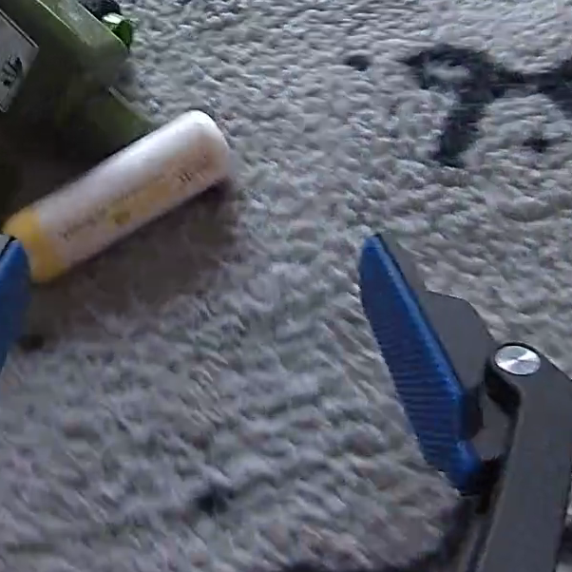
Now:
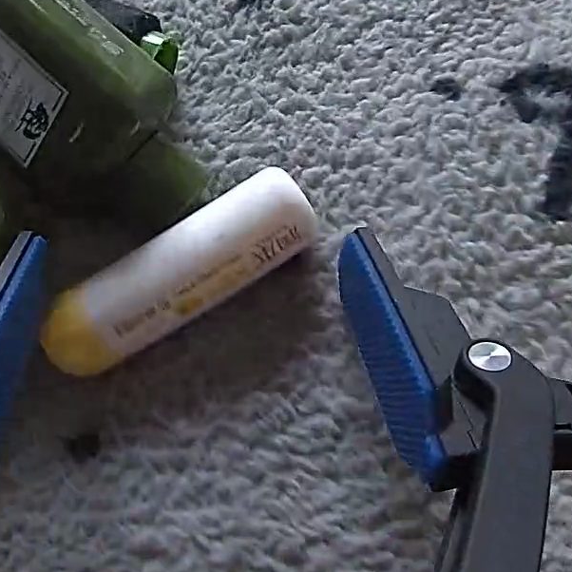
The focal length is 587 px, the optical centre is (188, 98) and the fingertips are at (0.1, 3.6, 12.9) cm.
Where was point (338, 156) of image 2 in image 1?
[258, 111]
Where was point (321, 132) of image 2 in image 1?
[245, 94]
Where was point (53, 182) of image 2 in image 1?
[24, 123]
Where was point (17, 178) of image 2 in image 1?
out of view
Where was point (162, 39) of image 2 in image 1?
[120, 19]
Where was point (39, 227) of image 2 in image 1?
[10, 159]
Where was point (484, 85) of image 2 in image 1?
[389, 59]
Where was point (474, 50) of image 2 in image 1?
[385, 33]
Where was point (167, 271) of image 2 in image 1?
[106, 188]
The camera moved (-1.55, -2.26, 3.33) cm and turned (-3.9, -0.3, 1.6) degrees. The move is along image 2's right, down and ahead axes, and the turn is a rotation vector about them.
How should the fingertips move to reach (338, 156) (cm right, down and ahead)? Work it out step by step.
Match in image 1: (258, 111)
Lens distortion: small
With the camera's turn undone = (258, 111) rotated by (3.9, 0.3, -1.6) degrees = (261, 69)
Disparity in y = 69 − 156 = -87 px
Pixels from centre = 69 − 98 = -29 px
Depth = (focal length × move down − pixels from centre × move ahead) / disparity = (587 × (-2.26) − (-29) × 3.33) / (-87) = (-1326.62 − (-96.57)) / (-87) = -1230.05 / (-87) = 14.1 cm
Right of the camera = (x − centre x) × depth / focal length = (338 − 188) × 14.1 / 587 = 3.6 cm
Down from the camera = (y − centre y) × depth / focal length = (156 − 98) × 14.1 / 587 = 1.4 cm
From the fingertips = (right, down, depth) − fingertips = (3.6, 1.4, 14.1) − (0.1, 3.6, 12.9) = (3.5, -2.2, 1.2) cm
Between the fingers? no
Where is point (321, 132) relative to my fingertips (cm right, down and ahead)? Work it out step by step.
Match in image 1: (245, 94)
Lens distortion: small
With the camera's turn undone = (245, 94) rotated by (3.9, 0.3, -1.6) degrees = (248, 52)
Disparity in y = 52 − 132 = -80 px
Pixels from centre = 52 − 98 = -46 px
Depth = (focal length × move down − pixels from centre × move ahead) / disparity = (587 × (-2.26) − (-46) × 3.33) / (-80) = (-1326.62 − (-153.18)) / (-80) = -1173.44 / (-80) = 14.7 cm
Right of the camera = (x − centre x) × depth / focal length = (321 − 188) × 14.7 / 587 = 3.3 cm
Down from the camera = (y − centre y) × depth / focal length = (132 − 98) × 14.7 / 587 = 0.9 cm
From the fingertips = (right, down, depth) − fingertips = (3.3, 0.9, 14.7) − (0.1, 3.6, 12.9) = (3.2, -2.7, 1.8) cm
Between the fingers? no
